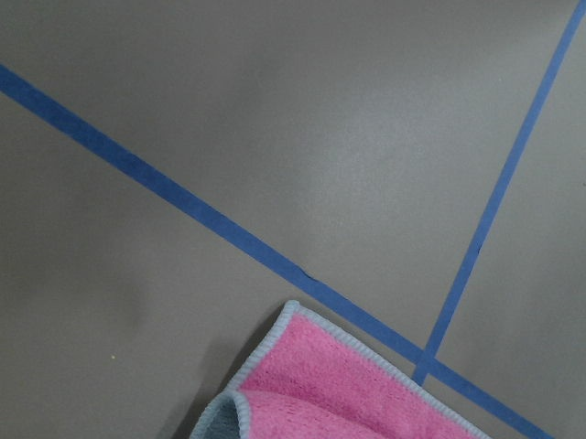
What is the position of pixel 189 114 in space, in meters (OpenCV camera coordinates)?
(-0.052, -0.054, 0.215)

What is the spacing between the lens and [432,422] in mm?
259

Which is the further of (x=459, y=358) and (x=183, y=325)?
(x=459, y=358)

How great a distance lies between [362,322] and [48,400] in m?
0.161

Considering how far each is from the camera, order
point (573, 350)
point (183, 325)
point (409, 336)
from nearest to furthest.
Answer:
point (183, 325) → point (409, 336) → point (573, 350)

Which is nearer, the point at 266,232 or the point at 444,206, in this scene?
the point at 266,232

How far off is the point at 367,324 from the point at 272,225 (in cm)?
8.2

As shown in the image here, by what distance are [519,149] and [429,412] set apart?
19.1 centimetres

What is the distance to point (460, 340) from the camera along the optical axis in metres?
0.273

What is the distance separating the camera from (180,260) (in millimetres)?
209

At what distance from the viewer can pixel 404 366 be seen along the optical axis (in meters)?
0.256

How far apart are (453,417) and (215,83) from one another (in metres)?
0.244

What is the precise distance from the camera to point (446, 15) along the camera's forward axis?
0.285 m

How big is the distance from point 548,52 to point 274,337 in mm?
296

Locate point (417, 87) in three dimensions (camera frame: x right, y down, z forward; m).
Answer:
(0.080, -0.086, 0.272)

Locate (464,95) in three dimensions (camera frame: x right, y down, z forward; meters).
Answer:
(0.116, -0.085, 0.287)

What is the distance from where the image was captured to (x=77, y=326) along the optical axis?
191mm

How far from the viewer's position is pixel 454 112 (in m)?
0.282

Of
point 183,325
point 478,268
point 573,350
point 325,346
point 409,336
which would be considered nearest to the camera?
point 183,325

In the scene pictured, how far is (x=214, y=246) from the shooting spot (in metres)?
0.216

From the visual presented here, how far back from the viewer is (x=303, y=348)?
0.226 m

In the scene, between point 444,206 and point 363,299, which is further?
point 444,206

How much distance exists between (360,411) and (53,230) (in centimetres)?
18.5
